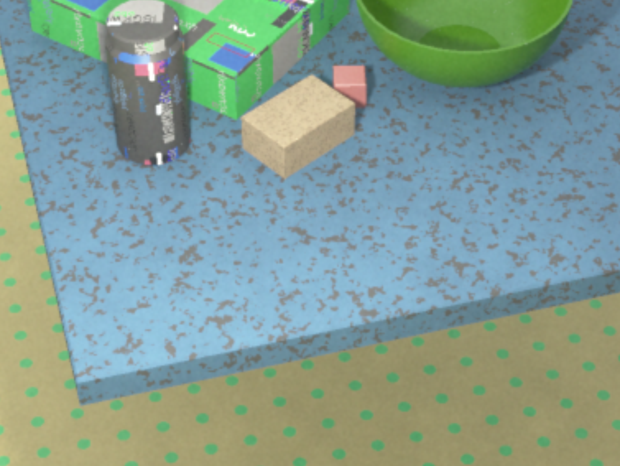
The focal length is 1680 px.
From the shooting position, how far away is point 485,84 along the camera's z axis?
1.440 metres

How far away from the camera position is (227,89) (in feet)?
4.681

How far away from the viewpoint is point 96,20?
147.2cm

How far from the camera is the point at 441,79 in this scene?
142.6cm

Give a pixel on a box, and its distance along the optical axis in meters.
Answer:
(298, 125), 1.385 meters

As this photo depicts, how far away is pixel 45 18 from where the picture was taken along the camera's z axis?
1.512 m

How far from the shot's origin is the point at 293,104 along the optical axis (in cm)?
140.4

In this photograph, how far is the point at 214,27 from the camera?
4.784ft

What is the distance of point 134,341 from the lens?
4.156ft

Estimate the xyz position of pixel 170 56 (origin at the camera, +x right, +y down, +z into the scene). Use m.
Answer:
(-0.110, -0.139, 1.329)
